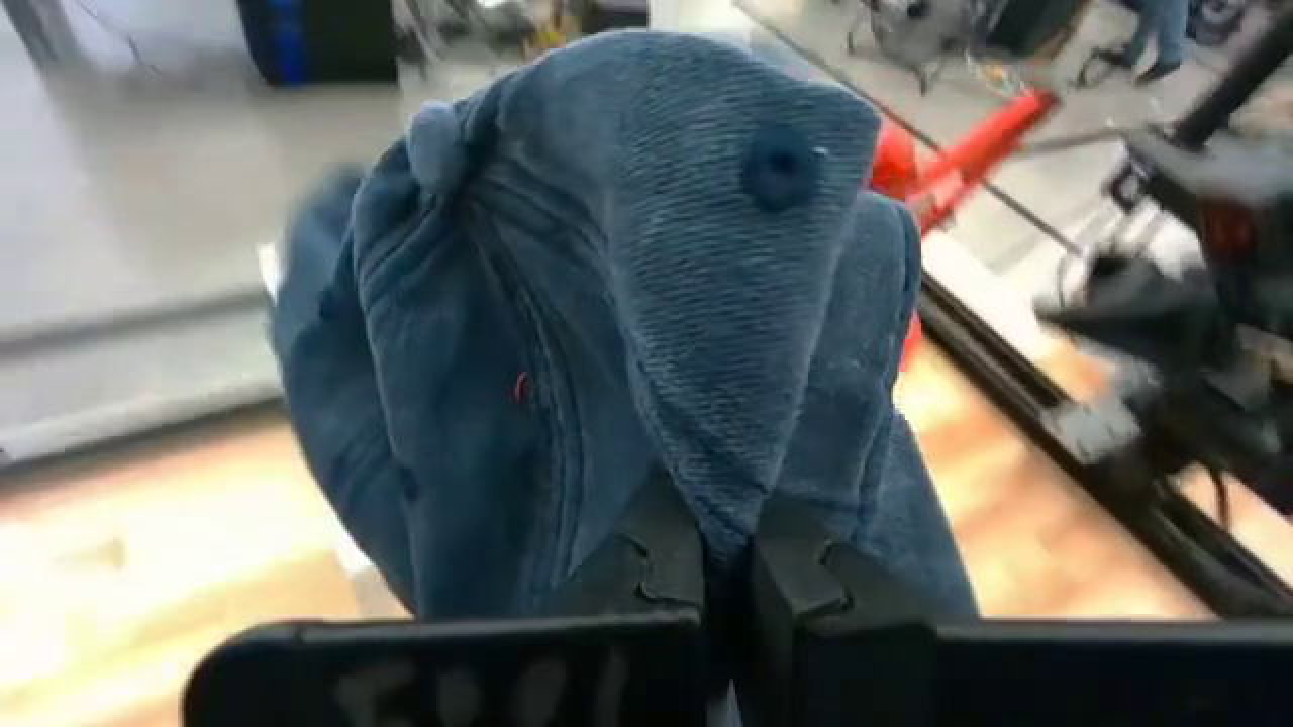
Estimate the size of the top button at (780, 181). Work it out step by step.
True size ≈ 1.1 cm
Opposite edges: (780, 126), (780, 211)
Size in the image = 211 - 126 = 85 px
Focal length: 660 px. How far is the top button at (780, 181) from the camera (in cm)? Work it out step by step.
Distance = focal length * true size / size in the image = 660 * 1.1 / 85 = 8.5 cm
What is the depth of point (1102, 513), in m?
0.640
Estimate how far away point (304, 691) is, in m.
0.036
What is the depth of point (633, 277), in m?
0.088
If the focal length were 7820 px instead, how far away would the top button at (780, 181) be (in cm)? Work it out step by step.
Distance = focal length * true size / size in the image = 7820 * 1.1 / 85 = 101.2 cm
